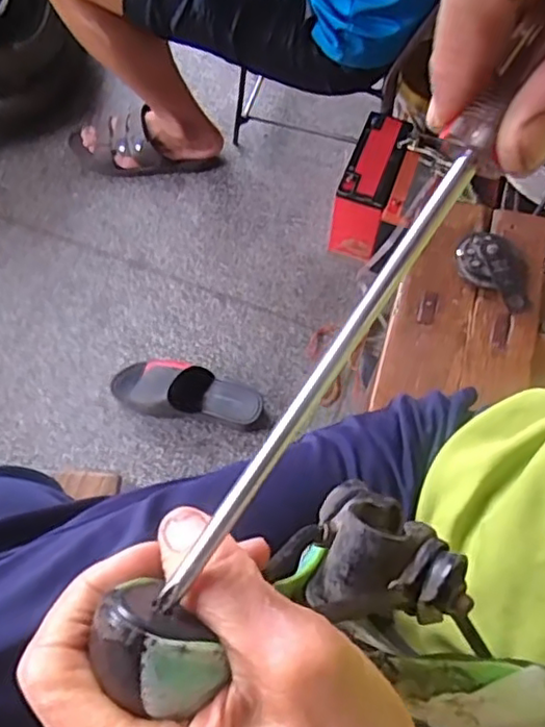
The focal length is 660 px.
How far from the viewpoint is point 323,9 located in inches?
35.07

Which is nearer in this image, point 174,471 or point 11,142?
point 174,471

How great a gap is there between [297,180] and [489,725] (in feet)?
3.539

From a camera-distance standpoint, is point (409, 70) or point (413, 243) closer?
point (413, 243)

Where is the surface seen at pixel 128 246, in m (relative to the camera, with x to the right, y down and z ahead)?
(-0.252, -0.207, 1.158)

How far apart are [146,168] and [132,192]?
5.4 cm

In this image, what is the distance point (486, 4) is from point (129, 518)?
11.09 inches

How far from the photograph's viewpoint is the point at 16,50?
1176 mm

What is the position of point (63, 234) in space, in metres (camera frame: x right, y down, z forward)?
(-0.366, -0.227, 1.162)

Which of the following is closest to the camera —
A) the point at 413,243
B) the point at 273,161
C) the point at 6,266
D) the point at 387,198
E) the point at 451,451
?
the point at 413,243

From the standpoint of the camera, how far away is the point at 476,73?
5.91 inches

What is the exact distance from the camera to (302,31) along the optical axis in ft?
2.971

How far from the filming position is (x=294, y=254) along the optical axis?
1166 millimetres

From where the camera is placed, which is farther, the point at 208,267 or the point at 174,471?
the point at 208,267

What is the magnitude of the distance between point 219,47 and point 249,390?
1.664ft

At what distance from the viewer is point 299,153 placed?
4.098 ft

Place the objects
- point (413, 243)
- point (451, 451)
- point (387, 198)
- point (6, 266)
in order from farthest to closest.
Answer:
point (6, 266) → point (387, 198) → point (451, 451) → point (413, 243)

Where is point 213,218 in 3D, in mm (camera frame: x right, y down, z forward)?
(-107, -267, 1197)

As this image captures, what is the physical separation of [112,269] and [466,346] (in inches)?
27.46

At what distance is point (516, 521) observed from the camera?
0.353 meters

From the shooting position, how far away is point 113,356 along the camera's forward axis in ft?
3.509

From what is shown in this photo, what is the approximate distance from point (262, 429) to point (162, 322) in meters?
0.246

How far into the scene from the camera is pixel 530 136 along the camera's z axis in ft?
0.484
